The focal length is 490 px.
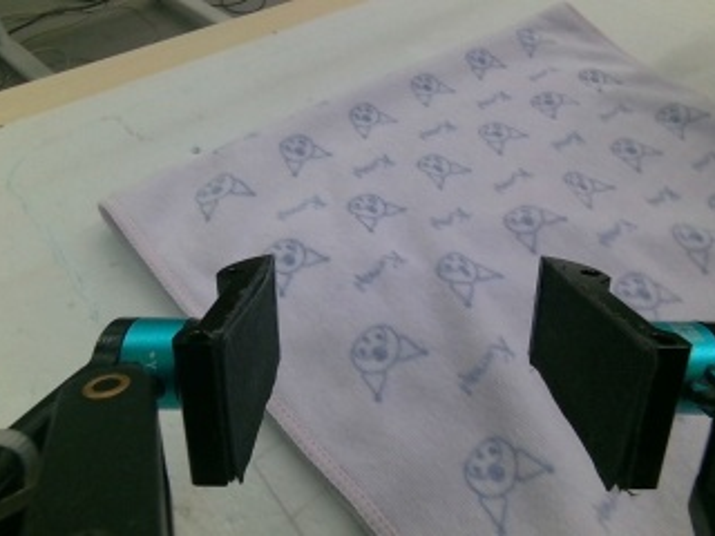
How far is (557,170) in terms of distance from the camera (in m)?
0.285

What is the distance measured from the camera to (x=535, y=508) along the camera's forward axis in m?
0.169

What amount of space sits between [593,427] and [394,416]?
113 mm

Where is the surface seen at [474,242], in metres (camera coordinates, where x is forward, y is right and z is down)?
(0.247, 0.060, -0.013)

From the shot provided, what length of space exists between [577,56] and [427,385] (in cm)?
29.2

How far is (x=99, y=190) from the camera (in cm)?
26.1

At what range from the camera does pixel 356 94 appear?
0.324 metres

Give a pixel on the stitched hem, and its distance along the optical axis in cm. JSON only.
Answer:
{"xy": [325, 465], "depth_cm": 17.5}

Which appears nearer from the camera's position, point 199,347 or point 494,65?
point 199,347

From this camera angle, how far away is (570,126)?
31.4 cm

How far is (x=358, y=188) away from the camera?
26.9cm

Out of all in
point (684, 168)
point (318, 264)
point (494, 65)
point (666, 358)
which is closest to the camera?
point (666, 358)

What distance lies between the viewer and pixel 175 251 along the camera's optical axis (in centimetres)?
23.7

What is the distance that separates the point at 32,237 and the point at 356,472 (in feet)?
0.637

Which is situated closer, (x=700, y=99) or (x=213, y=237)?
(x=213, y=237)

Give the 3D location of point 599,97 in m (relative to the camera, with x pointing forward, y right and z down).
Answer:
(0.336, 0.169, -0.119)

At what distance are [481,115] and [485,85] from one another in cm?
3.6

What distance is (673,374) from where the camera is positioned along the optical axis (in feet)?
0.226
